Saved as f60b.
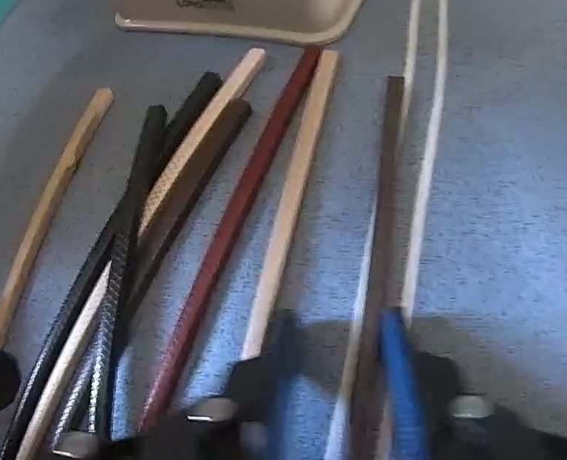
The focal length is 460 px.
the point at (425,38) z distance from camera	17.4 centimeters
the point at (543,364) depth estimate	10.8 centimeters
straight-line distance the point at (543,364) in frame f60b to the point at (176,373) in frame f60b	10.4 centimeters
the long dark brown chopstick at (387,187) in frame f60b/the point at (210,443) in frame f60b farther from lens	The long dark brown chopstick at (387,187) in frame f60b
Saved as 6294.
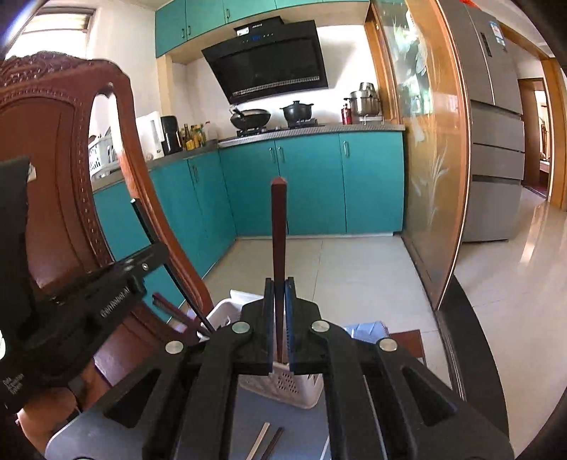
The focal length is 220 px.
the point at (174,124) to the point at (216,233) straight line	81.9 centimeters
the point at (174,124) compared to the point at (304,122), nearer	The point at (174,124)
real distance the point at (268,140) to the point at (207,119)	89.0 centimeters
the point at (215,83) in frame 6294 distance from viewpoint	162.7 centimeters
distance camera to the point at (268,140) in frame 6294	133.7 centimeters
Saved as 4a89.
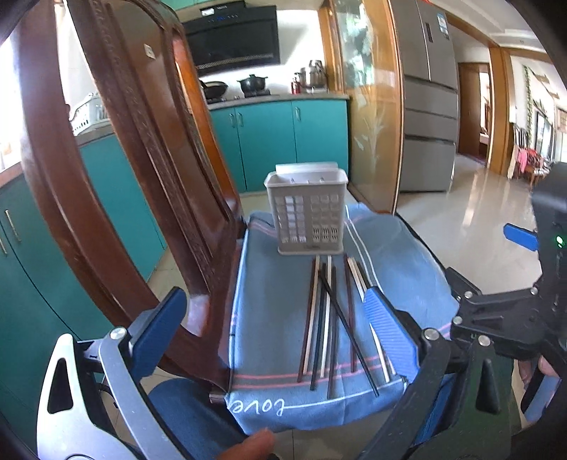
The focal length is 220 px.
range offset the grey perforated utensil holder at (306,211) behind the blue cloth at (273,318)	7.6 centimeters
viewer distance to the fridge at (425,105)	118.8 centimeters
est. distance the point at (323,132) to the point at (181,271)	154.8 centimeters
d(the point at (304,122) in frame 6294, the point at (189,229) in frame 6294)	108.7 centimeters
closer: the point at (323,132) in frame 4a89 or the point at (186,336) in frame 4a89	The point at (186,336) in frame 4a89
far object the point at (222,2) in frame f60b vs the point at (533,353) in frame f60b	The point at (222,2) in frame f60b
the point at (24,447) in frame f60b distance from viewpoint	11.9 centimeters
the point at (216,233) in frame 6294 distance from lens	143.3 centimeters
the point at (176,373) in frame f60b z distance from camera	12.6 centimeters
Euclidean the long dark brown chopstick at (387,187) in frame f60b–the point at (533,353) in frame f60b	7.0 centimeters
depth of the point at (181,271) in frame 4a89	23.4 centimeters
